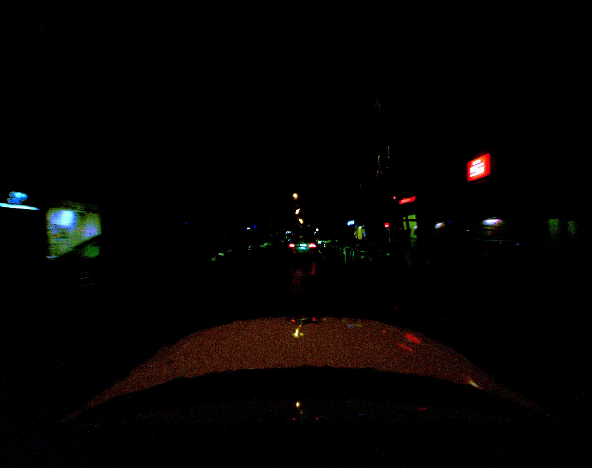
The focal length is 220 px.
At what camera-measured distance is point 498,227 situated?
441 inches

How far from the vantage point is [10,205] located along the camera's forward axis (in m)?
6.89

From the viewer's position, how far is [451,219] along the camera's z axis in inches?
417

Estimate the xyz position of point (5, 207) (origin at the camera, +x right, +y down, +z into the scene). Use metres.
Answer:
(-9.02, -0.76, 6.78)

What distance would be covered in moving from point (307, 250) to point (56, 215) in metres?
12.9

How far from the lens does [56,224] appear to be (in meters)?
8.69

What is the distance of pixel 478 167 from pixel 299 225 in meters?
10.8

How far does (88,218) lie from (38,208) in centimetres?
251

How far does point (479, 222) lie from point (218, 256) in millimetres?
15024

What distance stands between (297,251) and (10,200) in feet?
43.2

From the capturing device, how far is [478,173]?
8.79 meters

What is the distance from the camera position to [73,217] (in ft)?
31.5

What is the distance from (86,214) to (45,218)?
235 cm

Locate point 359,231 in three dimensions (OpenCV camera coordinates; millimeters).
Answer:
(11182, -179, 41912)

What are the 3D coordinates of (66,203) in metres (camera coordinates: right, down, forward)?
(-8.93, -1.12, 8.45)

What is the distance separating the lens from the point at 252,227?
3997cm

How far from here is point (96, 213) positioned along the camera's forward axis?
10.1m

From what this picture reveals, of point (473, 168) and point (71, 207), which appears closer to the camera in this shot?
point (473, 168)

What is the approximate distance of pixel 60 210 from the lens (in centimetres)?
894
